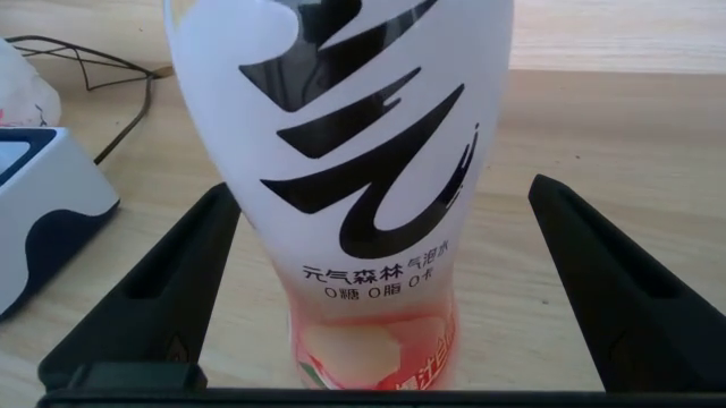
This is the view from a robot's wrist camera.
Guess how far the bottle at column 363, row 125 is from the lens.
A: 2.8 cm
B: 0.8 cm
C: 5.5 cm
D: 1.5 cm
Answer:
C
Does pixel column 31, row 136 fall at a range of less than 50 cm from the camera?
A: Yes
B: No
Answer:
A
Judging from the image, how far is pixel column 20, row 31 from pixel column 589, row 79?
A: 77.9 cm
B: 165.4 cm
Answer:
A
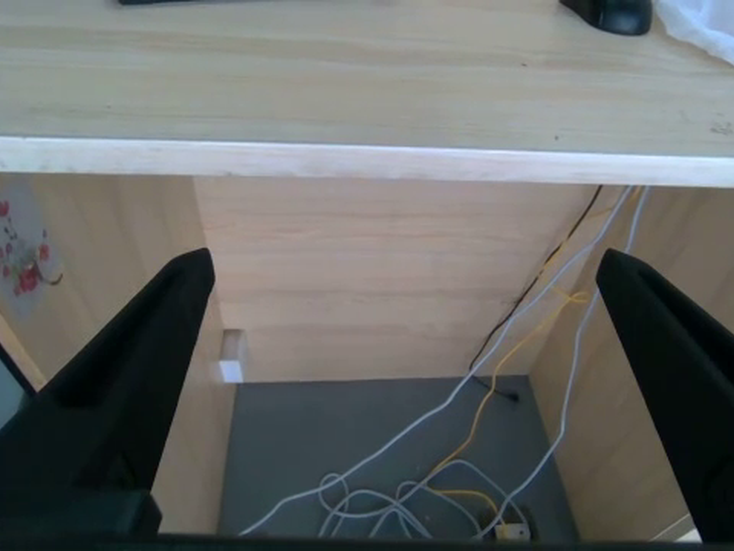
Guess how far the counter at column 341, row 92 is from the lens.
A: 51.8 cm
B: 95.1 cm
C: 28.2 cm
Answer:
C
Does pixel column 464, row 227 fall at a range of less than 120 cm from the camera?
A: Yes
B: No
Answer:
A
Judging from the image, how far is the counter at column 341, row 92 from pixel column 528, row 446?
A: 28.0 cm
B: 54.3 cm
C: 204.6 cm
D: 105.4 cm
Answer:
D
